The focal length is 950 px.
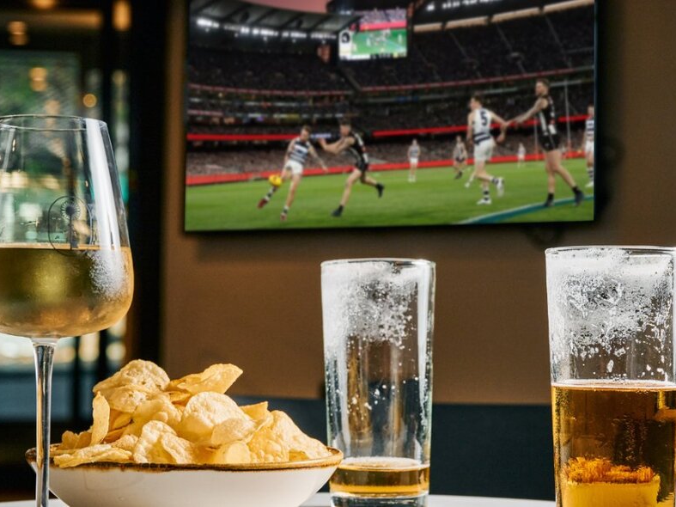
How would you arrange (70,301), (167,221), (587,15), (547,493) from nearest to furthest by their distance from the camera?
(70,301)
(547,493)
(587,15)
(167,221)

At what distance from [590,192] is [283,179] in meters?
1.05

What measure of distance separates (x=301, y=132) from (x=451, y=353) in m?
0.92

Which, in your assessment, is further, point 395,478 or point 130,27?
point 130,27

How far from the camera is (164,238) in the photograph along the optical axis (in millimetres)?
3501

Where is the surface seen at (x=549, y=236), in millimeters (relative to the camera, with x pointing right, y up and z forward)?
(677, 54, 3042)

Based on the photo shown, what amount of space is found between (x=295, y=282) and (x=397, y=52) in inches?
34.1

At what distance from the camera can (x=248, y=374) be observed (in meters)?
3.39

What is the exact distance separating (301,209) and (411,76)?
0.59 m

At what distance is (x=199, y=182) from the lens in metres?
3.40

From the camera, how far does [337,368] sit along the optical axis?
84 centimetres

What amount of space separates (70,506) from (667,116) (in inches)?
99.5

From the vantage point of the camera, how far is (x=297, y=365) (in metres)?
3.32

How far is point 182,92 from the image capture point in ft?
11.5

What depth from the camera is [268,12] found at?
3.35 m

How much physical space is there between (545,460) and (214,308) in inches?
65.5

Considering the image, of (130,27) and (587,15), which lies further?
(130,27)

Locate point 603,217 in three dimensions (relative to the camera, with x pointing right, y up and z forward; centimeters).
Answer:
(83, 11, 298)

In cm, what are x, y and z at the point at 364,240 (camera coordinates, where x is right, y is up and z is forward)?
(9, 5, 325)

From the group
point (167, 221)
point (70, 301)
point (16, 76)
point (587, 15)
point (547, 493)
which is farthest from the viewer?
point (16, 76)

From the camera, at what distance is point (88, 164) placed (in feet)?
2.42

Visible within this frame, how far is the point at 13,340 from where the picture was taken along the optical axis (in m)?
4.62
